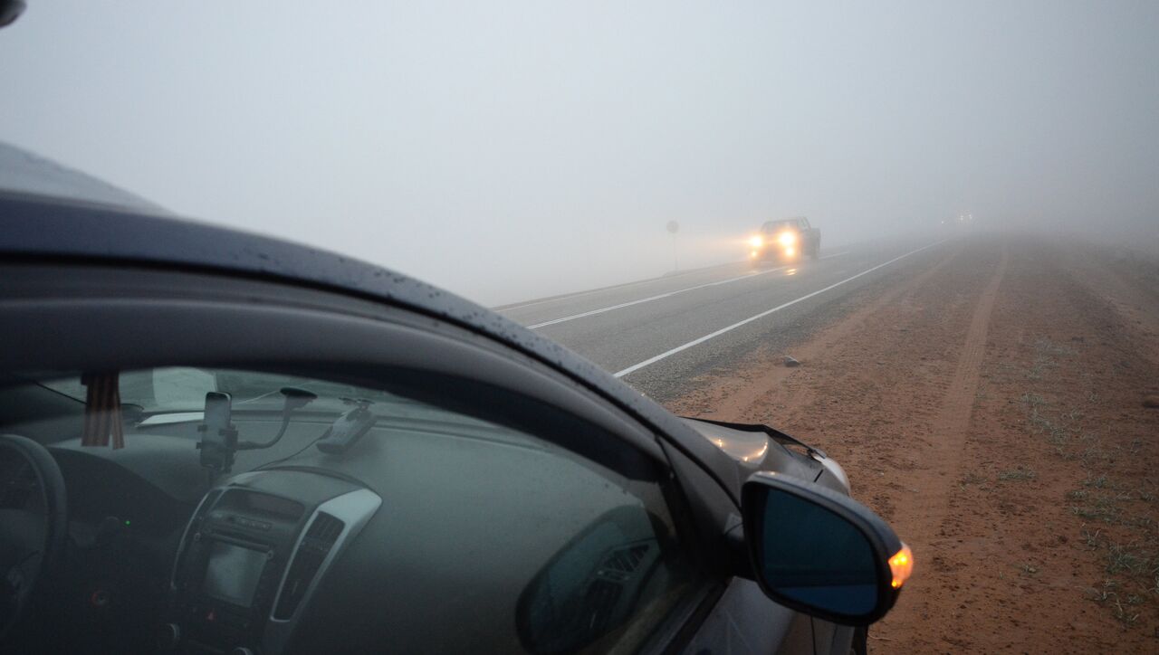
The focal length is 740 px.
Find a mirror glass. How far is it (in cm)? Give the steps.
Location: (816, 556)
Endpoints: (764, 507), (873, 609)
Size in the image = sqrt((873 - 764)**2 + (609 - 507)**2) = 149 px
Actual size ~ 16.5 cm
Depth = focal length * actual size / size in the image = 740 * 16.5 / 149 = 81.9 cm
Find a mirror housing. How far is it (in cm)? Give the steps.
Location: (822, 550)
Endpoints: (742, 497), (896, 600)
Size in the image = sqrt((896 - 742)**2 + (600 - 497)**2) = 185 px
Actual size ~ 20.4 cm
Depth = focal length * actual size / size in the image = 740 * 20.4 / 185 = 81.6 cm
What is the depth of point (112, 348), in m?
0.532
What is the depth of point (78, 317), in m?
0.520
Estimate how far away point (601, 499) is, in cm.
86.0
